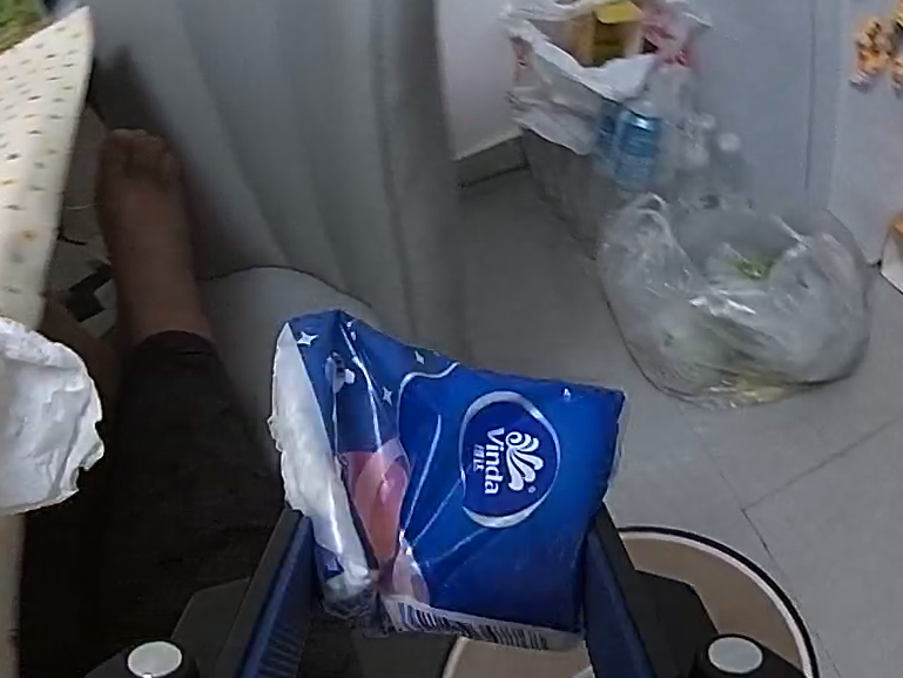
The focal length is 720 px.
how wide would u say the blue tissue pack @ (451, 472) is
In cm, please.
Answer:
5.5cm
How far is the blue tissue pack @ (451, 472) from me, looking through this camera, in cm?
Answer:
11.7cm
